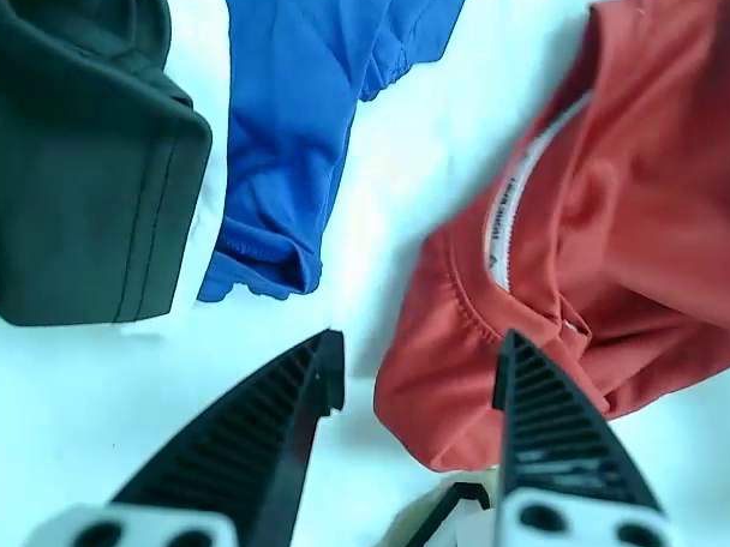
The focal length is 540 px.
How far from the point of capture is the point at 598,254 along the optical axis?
0.737ft

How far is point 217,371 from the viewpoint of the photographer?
10.61 inches

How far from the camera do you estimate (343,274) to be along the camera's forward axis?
0.251 m

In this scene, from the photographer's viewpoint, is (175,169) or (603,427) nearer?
(603,427)

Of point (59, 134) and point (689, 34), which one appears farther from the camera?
point (689, 34)

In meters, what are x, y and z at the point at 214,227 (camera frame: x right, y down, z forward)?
(-0.056, -0.017, 0.204)

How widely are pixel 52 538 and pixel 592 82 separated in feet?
0.722

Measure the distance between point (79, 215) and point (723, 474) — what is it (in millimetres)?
295

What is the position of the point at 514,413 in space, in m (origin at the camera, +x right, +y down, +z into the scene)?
(0.027, 0.025, 0.099)

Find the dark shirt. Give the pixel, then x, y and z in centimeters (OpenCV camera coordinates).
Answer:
(84, 163), at (-7.8, -3.1, 15.3)

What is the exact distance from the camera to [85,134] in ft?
0.485

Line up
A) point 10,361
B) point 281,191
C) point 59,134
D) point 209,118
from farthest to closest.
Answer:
1. point 10,361
2. point 281,191
3. point 209,118
4. point 59,134

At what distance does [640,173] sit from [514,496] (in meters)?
0.184

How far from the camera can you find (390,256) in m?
0.247

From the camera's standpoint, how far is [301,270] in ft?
0.681

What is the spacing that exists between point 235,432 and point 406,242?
159 millimetres

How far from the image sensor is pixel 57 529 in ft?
0.237

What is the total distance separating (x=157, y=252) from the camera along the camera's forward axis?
180 millimetres
